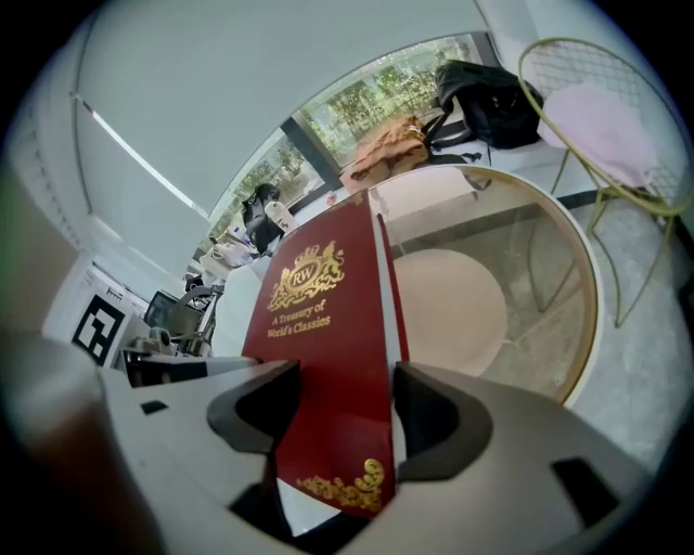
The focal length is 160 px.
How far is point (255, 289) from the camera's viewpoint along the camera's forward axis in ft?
1.856

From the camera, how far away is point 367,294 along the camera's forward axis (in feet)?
0.381

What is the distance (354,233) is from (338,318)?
7.7cm

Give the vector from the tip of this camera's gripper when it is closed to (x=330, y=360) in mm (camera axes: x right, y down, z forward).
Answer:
(-6, 3, 0)

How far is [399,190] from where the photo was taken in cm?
42.6

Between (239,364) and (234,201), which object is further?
(234,201)

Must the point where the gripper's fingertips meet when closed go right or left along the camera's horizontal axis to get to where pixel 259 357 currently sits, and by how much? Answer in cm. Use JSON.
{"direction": "left", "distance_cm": 7.5}

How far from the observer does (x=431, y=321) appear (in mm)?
406

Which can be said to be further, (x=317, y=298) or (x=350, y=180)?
(x=350, y=180)

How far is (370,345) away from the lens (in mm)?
101

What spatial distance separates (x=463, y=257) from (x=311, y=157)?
28.96 inches

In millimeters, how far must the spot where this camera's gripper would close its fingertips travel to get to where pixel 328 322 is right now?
26

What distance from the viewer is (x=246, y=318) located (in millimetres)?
745

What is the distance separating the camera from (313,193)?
0.838 metres

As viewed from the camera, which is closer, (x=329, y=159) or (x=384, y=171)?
(x=384, y=171)

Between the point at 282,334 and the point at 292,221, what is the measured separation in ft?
2.375

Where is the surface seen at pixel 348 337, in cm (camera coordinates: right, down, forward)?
(0.0, 3.9, 10.9)

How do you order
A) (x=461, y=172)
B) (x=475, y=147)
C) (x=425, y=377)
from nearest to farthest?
(x=425, y=377) → (x=461, y=172) → (x=475, y=147)

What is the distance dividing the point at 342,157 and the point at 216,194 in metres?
0.752

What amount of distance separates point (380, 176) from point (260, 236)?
699mm

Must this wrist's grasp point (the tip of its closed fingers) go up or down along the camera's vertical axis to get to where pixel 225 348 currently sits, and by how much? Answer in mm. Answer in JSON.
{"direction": "down", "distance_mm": 356}

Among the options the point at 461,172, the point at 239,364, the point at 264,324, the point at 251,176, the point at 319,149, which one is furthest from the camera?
the point at 251,176

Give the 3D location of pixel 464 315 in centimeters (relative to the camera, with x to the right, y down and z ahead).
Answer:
(29.0, 9.0, 35.8)

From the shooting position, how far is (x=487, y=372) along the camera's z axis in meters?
0.270

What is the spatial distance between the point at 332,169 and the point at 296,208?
0.350 metres

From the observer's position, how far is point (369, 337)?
0.339 feet

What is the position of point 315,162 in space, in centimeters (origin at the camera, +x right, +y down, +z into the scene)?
(-15.6, -54.5, 65.4)
